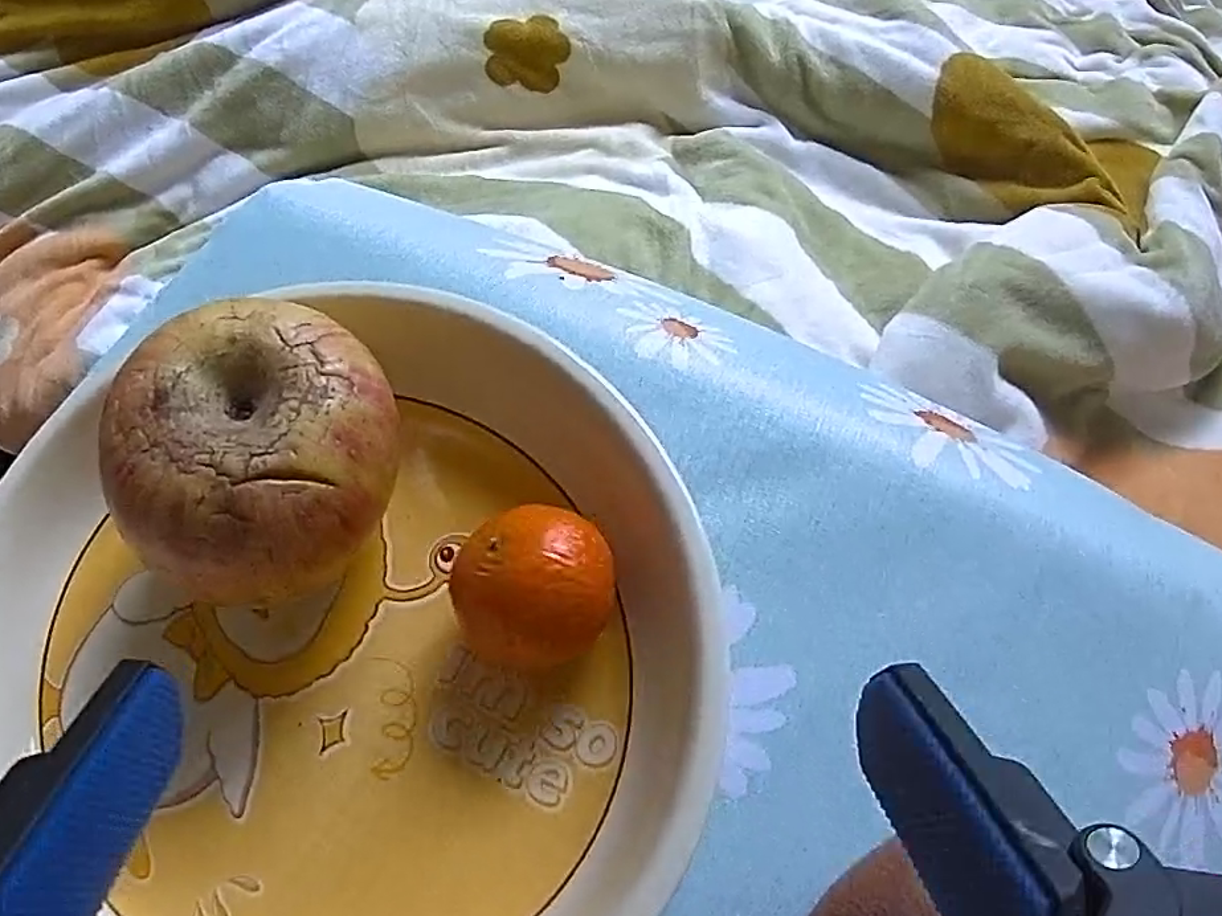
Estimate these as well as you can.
the small mandarin at (x=536, y=569) - width:
3.5 cm
camera-to-plate distance:
16.5 cm
distance between the small mandarin at (x=536, y=569) and the plate at (x=396, y=857):
7.4 cm
